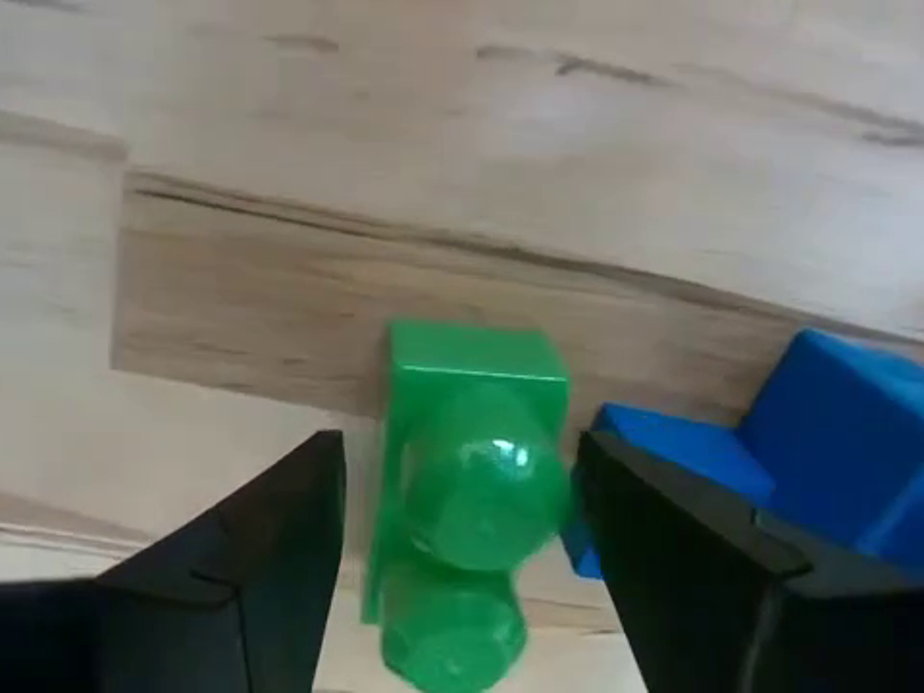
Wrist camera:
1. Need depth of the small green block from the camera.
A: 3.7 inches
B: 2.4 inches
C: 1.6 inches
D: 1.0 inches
A
